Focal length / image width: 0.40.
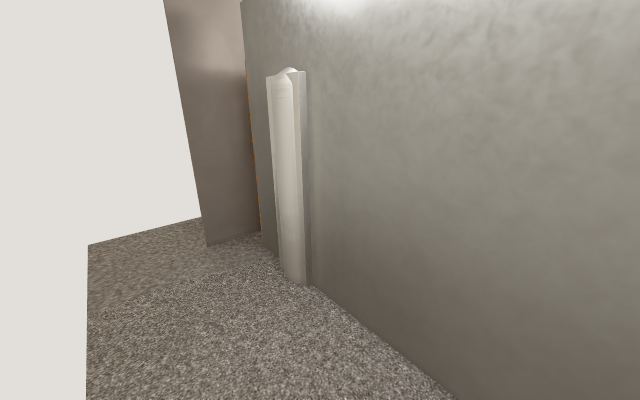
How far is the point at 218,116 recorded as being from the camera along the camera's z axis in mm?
2609

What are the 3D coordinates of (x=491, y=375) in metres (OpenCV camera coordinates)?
(0.761, 0.779, 1.190)

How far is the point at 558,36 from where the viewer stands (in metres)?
0.790

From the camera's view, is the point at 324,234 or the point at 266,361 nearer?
the point at 266,361

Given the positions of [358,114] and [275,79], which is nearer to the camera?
[358,114]

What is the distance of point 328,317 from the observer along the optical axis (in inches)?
74.69

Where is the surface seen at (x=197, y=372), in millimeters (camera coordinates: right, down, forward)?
(-695, 978, 1520)

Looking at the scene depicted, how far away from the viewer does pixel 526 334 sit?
1040mm

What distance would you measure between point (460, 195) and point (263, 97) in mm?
1702

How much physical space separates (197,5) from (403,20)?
79.07 inches

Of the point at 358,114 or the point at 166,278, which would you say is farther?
the point at 166,278

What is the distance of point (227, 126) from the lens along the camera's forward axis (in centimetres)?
268.7

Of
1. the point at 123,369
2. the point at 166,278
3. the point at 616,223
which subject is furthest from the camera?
the point at 166,278

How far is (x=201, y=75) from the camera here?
2428 millimetres

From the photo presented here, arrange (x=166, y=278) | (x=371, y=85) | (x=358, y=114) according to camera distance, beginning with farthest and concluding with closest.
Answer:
(x=166, y=278), (x=358, y=114), (x=371, y=85)

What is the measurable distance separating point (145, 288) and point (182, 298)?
1.293ft

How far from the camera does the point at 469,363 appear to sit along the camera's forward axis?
1262mm

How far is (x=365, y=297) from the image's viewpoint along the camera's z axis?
174.6 centimetres

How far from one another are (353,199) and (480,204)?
71.1 cm

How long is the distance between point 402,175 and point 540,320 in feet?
2.532

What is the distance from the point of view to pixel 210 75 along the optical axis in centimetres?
247.5

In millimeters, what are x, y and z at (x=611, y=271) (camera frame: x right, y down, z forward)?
(886, 217, 815)

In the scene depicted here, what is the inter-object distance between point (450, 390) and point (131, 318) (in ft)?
6.877
